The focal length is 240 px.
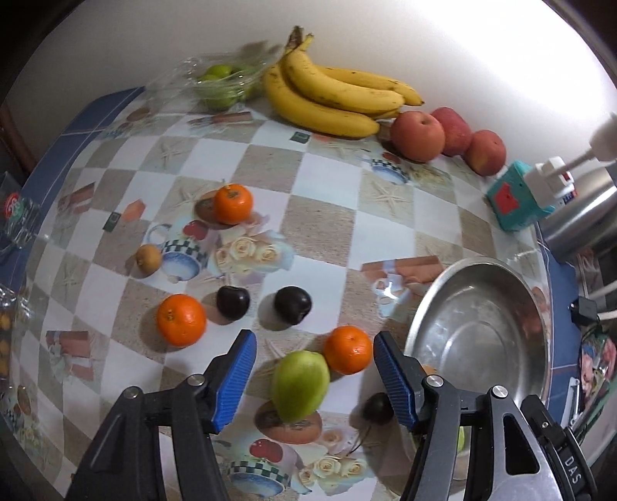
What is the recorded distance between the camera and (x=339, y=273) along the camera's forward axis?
205 mm

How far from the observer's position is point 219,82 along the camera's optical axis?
0.731ft

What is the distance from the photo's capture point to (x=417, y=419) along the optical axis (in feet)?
0.198

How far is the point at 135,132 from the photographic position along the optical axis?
23.6 cm

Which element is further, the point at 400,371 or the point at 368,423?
the point at 368,423

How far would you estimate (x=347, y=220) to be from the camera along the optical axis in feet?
0.731

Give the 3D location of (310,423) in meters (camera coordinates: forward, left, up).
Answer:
(0.160, 0.001, -0.120)

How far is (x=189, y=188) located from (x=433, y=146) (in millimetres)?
289

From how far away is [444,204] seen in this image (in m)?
0.252

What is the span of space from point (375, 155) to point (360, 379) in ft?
0.825

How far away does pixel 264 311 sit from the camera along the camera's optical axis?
0.613 feet

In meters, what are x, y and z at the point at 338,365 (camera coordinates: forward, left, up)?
(0.156, -0.018, -0.066)

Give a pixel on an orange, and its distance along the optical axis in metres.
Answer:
(347, 349), 0.156 metres

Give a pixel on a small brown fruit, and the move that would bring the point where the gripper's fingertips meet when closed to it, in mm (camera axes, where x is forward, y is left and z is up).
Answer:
(149, 260), offset (35, 138, 44)

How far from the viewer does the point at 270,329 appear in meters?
0.183

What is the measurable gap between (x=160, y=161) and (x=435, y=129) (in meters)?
0.338

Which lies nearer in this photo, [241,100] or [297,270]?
[297,270]

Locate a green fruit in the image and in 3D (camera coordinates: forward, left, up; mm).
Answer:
(301, 385), at (140, 7, -74)

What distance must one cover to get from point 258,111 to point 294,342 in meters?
0.304
